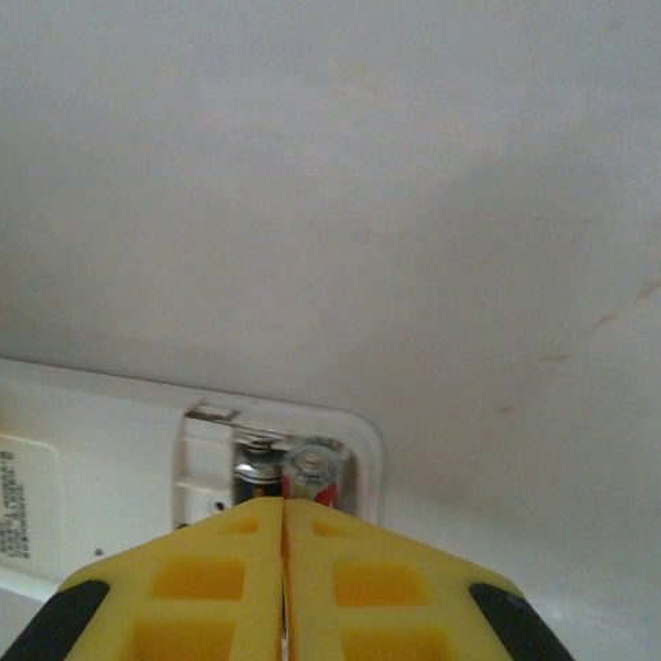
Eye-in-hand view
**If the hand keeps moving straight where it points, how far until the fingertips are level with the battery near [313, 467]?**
0.006 metres

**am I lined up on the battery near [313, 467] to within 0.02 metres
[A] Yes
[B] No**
A

